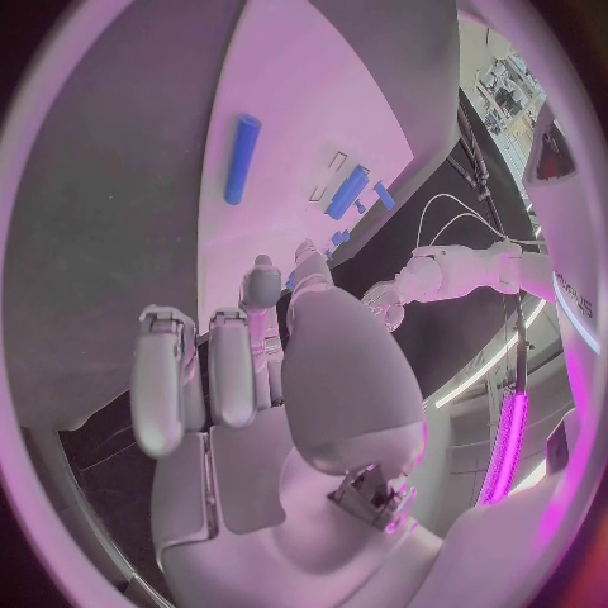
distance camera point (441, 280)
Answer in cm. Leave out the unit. 31.3
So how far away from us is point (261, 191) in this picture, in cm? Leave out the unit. 14.0
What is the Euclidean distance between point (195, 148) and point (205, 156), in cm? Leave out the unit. 0.8
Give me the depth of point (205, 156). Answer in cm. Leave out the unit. 8.3
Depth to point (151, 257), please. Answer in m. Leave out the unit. 0.110
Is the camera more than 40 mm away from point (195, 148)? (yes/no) yes
